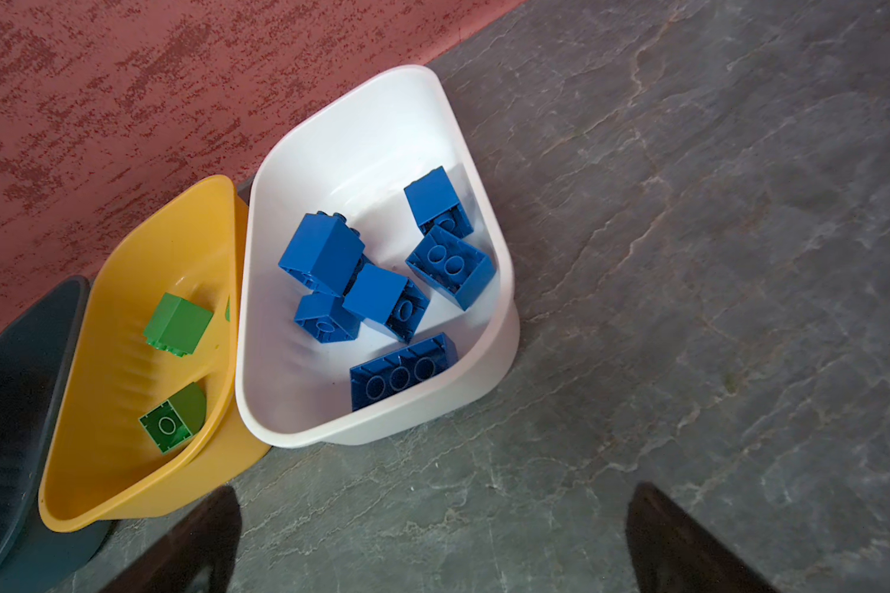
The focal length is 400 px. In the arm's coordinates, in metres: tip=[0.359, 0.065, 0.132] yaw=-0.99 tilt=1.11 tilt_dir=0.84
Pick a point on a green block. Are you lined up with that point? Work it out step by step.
Green block: pixel (173, 423)
Going straight down, the gripper lands at: (543, 535)
Offset right in the image ≈ -0.259 m
Offset up in the image ≈ 0.076 m
Image right, in the arm's axes = (cos(yaw), sin(yaw)) = (cos(-0.99), sin(-0.99)) = (0.549, -0.836)
Image up, in the arm's axes = (-sin(yaw), cos(yaw)) = (0.836, 0.549)
Move = offset right × image right + offset up × image up = -0.259 × (0.549, -0.836) + 0.076 × (0.836, 0.549) = (-0.079, 0.258) m
New position = tip + move = (0.359, 0.065) + (-0.079, 0.258) = (0.280, 0.323) m
Length of the move = √((-0.079)² + 0.258²) = 0.270 m
Lined up (within 0.02 m)? 0.270 ≥ 0.02, so no
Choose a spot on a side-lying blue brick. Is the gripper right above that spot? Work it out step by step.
Side-lying blue brick: pixel (448, 263)
Going straight down, the gripper lands at: (543, 535)
Offset right in the image ≈ -0.029 m
Offset up in the image ≈ 0.138 m
Image right, in the arm's axes = (cos(yaw), sin(yaw)) = (cos(-0.99), sin(-0.99)) = (0.549, -0.836)
Image up, in the arm's axes = (-sin(yaw), cos(yaw)) = (0.836, 0.549)
Move = offset right × image right + offset up × image up = -0.029 × (0.549, -0.836) + 0.138 × (0.836, 0.549) = (0.099, 0.100) m
New position = tip + move = (0.359, 0.065) + (0.099, 0.100) = (0.458, 0.165) m
Length of the move = √(0.099² + 0.100²) = 0.141 m
Lined up (within 0.02 m)? 0.141 ≥ 0.02, so no
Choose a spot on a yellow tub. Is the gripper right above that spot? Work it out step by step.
Yellow tub: pixel (110, 477)
Going straight down, the gripper lands at: (543, 535)
Offset right in the image ≈ -0.295 m
Offset up in the image ≈ 0.041 m
Image right, in the arm's axes = (cos(yaw), sin(yaw)) = (cos(-0.99), sin(-0.99)) = (0.549, -0.836)
Image up, in the arm's axes = (-sin(yaw), cos(yaw)) = (0.836, 0.549)
Move = offset right × image right + offset up × image up = -0.295 × (0.549, -0.836) + 0.041 × (0.836, 0.549) = (-0.128, 0.269) m
New position = tip + move = (0.359, 0.065) + (-0.128, 0.269) = (0.231, 0.334) m
Length of the move = √((-0.128)² + 0.269²) = 0.298 m
Lined up (within 0.02 m)? 0.298 ≥ 0.02, so no
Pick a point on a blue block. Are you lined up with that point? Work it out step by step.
Blue block: pixel (432, 199)
Going straight down, the gripper lands at: (543, 535)
Offset right in the image ≈ -0.034 m
Offset up in the image ≈ 0.181 m
Image right, in the arm's axes = (cos(yaw), sin(yaw)) = (cos(-0.99), sin(-0.99)) = (0.549, -0.836)
Image up, in the arm's axes = (-sin(yaw), cos(yaw)) = (0.836, 0.549)
Move = offset right × image right + offset up × image up = -0.034 × (0.549, -0.836) + 0.181 × (0.836, 0.549) = (0.133, 0.128) m
New position = tip + move = (0.359, 0.065) + (0.133, 0.128) = (0.492, 0.193) m
Length of the move = √(0.133² + 0.128²) = 0.185 m
Lined up (within 0.02 m)? 0.185 ≥ 0.02, so no
